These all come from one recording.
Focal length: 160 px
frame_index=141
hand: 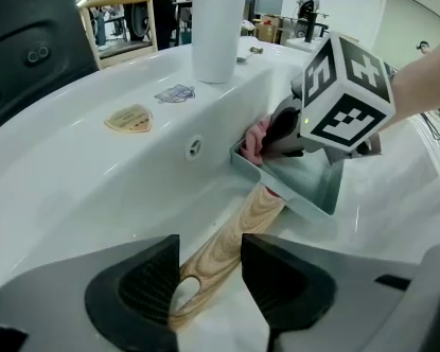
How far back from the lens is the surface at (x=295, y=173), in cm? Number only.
26.4
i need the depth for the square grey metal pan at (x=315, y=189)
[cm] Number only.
24.7
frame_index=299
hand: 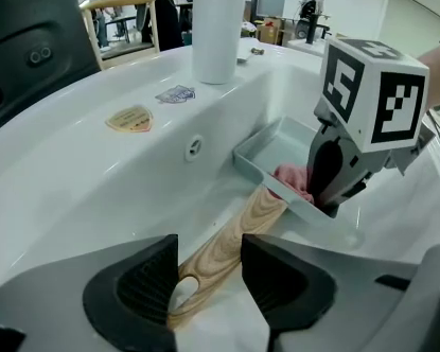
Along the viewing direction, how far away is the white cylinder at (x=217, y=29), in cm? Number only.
12.3
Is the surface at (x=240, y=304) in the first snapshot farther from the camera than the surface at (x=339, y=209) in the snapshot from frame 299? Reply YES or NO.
NO
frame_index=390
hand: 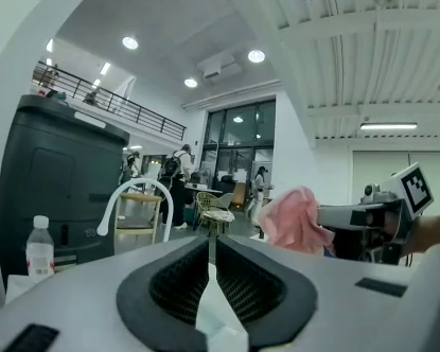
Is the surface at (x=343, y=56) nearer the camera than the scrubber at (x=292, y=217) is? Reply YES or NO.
NO
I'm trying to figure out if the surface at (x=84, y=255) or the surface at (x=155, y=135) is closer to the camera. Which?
surface at (x=84, y=255)
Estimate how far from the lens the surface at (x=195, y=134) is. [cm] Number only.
713.6
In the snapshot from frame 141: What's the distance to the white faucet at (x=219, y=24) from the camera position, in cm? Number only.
11.8
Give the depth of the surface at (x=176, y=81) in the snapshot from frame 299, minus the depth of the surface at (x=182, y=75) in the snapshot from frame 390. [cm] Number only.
-507.3
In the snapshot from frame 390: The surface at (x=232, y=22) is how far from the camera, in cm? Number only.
299.8
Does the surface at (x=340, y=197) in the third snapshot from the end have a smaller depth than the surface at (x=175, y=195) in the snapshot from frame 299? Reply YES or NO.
NO
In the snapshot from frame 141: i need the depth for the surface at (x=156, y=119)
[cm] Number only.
12.2
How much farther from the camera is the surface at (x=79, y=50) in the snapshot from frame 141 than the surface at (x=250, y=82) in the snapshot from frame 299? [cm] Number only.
3.4
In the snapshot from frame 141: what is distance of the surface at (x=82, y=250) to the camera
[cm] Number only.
8.5
